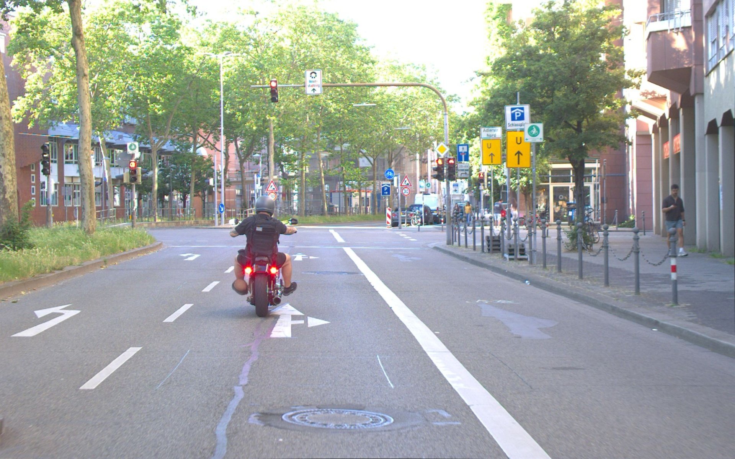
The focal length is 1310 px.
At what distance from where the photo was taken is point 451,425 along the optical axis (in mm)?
9231

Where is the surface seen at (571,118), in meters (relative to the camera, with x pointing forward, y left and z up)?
(35.87, -5.65, 2.89)

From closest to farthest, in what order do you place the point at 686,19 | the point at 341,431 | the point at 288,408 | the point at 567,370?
1. the point at 341,431
2. the point at 288,408
3. the point at 567,370
4. the point at 686,19

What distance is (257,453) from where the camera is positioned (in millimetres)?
8218

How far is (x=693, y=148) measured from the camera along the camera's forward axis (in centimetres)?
4001

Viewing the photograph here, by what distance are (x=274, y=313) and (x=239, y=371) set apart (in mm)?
4467

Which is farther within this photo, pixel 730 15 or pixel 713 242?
pixel 713 242

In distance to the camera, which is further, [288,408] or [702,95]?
[702,95]

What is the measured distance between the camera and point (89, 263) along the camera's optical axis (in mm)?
29755

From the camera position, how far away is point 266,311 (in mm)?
16683

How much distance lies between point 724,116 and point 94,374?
2440 cm

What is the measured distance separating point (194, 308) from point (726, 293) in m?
8.38

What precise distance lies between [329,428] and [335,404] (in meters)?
0.99

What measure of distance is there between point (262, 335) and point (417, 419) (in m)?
6.27

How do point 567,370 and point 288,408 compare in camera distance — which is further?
point 567,370

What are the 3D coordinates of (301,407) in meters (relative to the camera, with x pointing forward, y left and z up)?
(9.95, 0.48, -1.38)

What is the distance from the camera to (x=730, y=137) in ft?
113

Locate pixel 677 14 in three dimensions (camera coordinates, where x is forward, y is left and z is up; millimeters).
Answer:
(38370, -9128, 6111)

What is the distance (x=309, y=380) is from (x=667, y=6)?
29440 millimetres

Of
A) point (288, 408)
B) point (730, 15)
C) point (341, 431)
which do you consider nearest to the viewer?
point (341, 431)

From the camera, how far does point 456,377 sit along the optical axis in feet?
39.0

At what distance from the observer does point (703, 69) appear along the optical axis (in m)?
35.3

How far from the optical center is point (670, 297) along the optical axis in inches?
811
